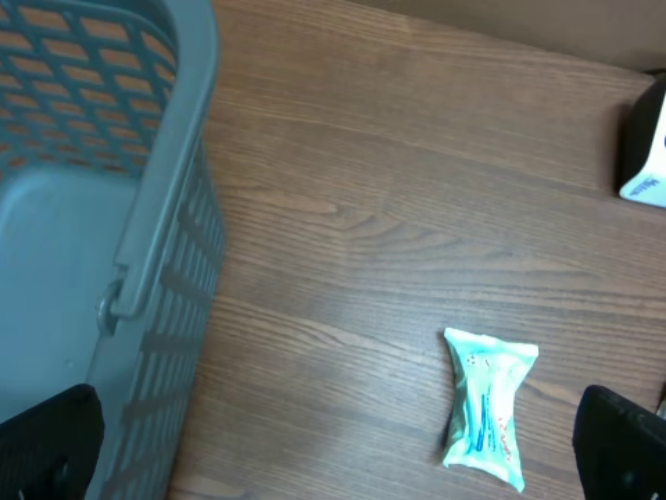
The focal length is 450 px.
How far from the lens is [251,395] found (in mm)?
427

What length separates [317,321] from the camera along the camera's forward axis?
44.6 cm

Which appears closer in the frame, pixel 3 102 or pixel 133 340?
pixel 133 340

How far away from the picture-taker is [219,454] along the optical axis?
414 millimetres

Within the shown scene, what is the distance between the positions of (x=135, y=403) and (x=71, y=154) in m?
0.301

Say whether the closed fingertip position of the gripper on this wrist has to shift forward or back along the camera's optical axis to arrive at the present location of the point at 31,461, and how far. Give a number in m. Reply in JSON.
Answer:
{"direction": "back", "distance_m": 0.021}

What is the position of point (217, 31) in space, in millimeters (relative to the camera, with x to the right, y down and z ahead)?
(-51, -97, 199)

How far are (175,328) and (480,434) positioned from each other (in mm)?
278

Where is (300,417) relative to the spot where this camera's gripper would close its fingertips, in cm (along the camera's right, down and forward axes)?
(-2.9, 12.4, 32.8)

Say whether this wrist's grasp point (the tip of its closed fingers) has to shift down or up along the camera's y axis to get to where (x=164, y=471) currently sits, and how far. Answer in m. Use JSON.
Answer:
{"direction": "down", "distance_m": 0.146}

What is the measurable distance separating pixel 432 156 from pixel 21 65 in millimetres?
374

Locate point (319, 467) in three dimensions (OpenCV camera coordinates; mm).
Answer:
(-12, 200, 413)

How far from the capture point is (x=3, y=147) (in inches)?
16.40

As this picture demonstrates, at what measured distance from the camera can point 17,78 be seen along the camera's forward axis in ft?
1.010

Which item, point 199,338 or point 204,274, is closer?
point 204,274

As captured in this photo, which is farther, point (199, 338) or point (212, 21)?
point (199, 338)

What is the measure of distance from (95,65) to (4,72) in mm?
76

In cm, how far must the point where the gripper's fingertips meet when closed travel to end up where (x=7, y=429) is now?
5.7

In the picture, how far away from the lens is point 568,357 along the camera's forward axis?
0.442m

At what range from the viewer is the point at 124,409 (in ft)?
0.578

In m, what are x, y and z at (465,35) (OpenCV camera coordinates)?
(0.157, -0.255, 0.534)

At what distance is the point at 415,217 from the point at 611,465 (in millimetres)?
408

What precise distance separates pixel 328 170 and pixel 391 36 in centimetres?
18.7

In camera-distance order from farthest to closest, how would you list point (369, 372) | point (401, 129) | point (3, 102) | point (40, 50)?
1. point (401, 129)
2. point (369, 372)
3. point (3, 102)
4. point (40, 50)

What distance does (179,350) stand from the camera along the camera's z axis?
12.65 inches

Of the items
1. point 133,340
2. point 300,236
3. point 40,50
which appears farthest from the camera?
point 300,236

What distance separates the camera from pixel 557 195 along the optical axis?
48.5 centimetres
